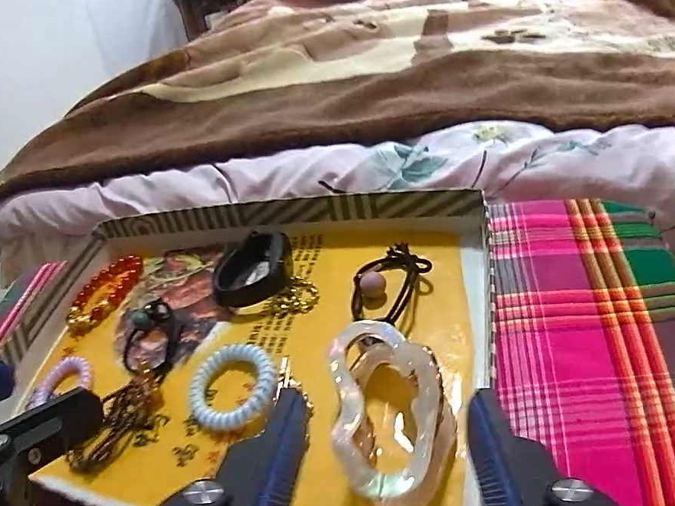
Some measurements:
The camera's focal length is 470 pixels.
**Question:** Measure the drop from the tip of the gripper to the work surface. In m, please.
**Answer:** Around 0.082 meters

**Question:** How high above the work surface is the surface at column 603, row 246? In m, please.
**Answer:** Around 0.000 meters

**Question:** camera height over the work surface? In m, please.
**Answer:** Around 0.195 meters

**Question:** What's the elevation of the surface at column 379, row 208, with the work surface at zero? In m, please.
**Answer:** Around 0.021 meters

